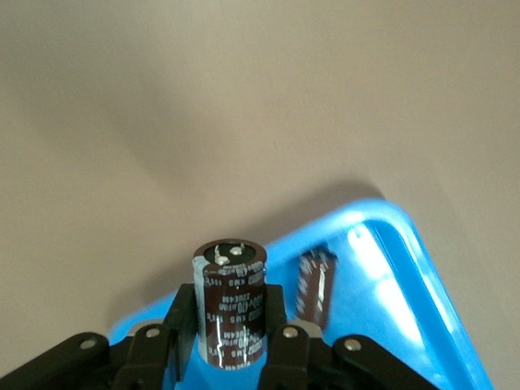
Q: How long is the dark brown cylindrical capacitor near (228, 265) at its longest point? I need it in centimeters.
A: 5.3
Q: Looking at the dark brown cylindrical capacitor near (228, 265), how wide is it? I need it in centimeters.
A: 2.6
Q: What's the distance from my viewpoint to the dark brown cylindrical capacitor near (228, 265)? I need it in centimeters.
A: 13.7
